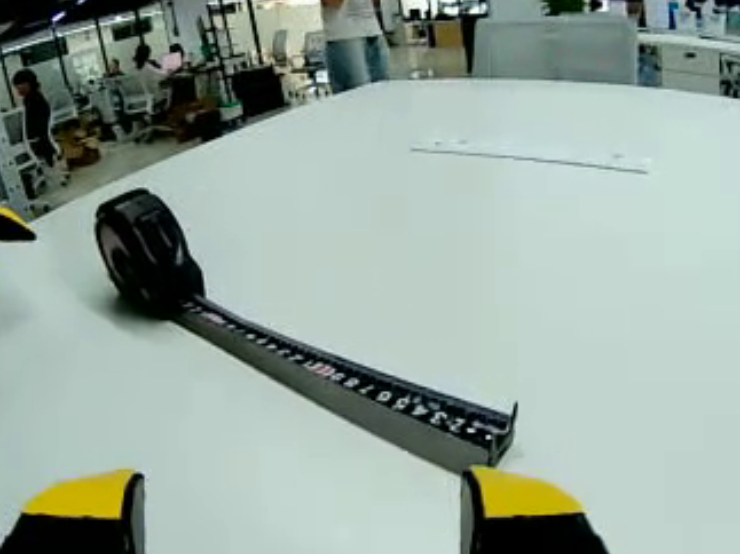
Which object lies further away from the lens, point (37, 346) or point (85, 488)? Tell me briefly. -> Probably point (37, 346).
For this image, is the camera closer to point (97, 401) or not, when compared with point (424, 10)? (yes/no) -> yes
Quick one: depth of point (237, 257)? Answer in a sentence. -> It's 0.391 m away.
depth from camera for point (136, 493)
Answer in a sentence. -> I'd estimate 0.091 m.
What's the camera depth reading for point (156, 21)? Tell me briefly. -> Around 4.833 m.
